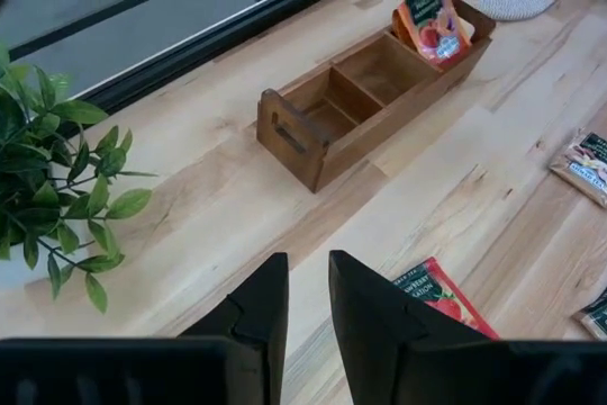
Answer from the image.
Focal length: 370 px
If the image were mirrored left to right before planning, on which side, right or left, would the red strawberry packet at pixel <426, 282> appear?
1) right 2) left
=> 2
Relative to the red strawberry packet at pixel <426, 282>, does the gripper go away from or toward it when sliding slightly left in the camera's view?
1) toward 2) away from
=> 2
